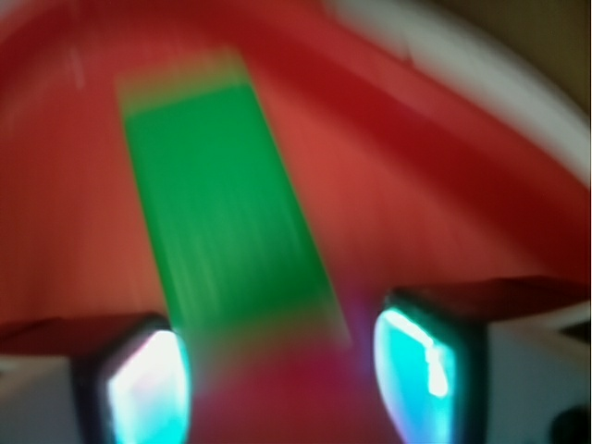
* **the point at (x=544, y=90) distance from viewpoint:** 9.1 cm.
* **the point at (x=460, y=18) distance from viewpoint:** 9.5 cm.
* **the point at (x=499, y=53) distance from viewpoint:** 9.3 cm.
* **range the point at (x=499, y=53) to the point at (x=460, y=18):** 1.8 cm.
